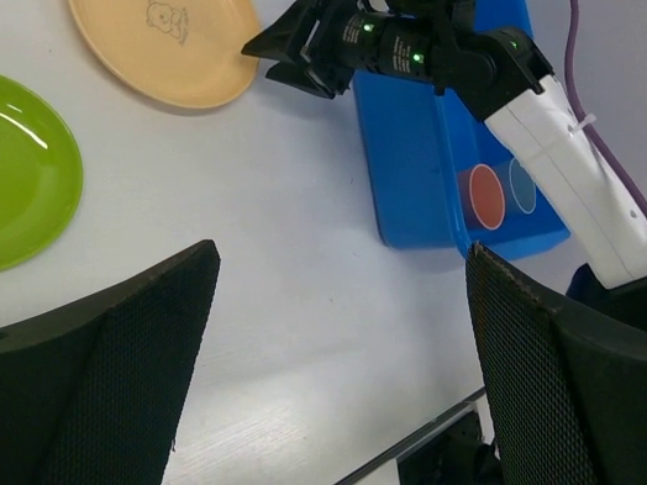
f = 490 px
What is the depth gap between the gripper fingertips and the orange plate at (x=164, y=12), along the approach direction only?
Roughly 36.4 cm ahead of the tips.
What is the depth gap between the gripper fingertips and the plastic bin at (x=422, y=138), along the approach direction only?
Roughly 34.0 cm ahead of the tips.
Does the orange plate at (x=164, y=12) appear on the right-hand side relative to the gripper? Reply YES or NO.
NO
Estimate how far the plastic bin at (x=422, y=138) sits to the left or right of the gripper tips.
Probably 8.1 cm right.
